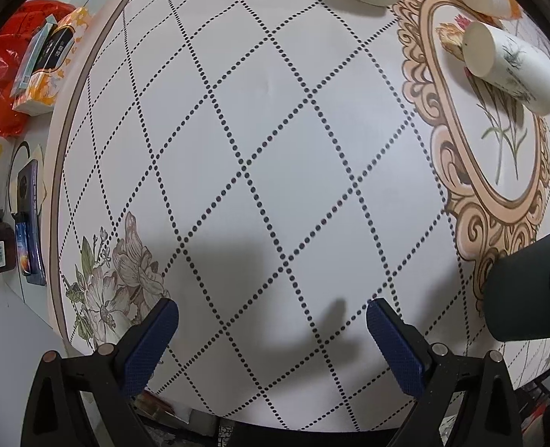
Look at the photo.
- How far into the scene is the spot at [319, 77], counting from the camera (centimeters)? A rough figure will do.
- around 13 cm
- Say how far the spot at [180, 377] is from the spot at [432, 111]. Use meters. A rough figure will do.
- around 0.28 m
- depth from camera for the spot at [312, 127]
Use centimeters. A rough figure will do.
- around 13 cm
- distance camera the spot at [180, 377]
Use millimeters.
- around 153 mm
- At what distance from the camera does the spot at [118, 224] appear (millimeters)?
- around 151 mm
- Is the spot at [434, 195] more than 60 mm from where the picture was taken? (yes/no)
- yes
